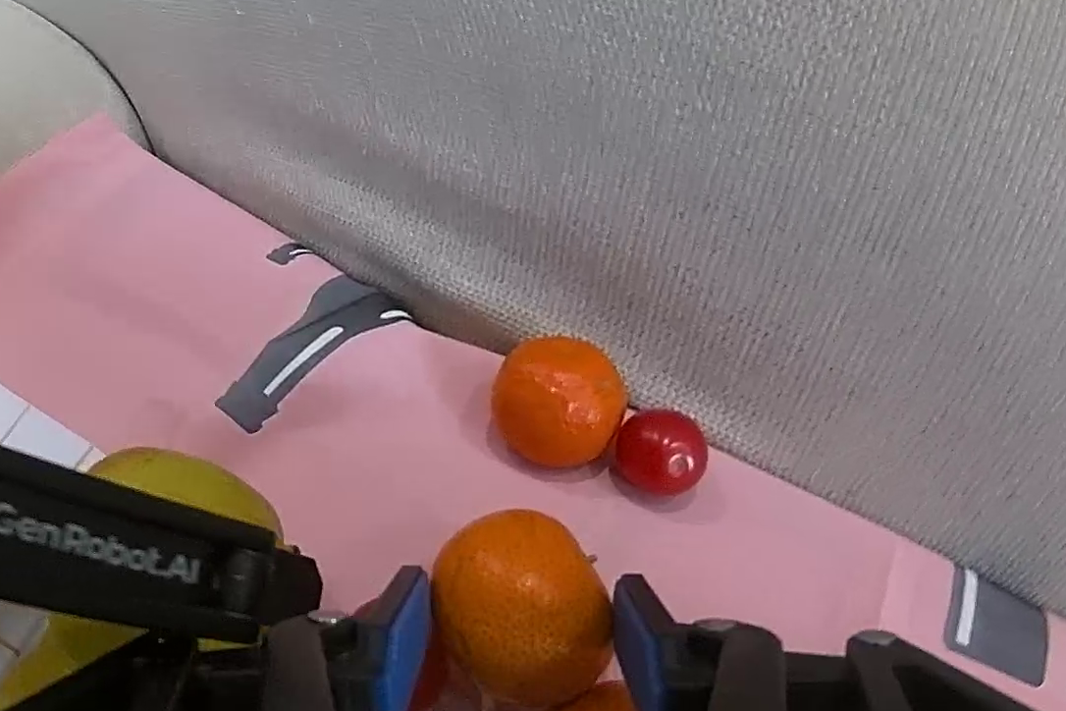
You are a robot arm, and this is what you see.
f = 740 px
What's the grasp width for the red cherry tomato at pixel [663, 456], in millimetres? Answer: 29
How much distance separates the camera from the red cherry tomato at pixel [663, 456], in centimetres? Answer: 22
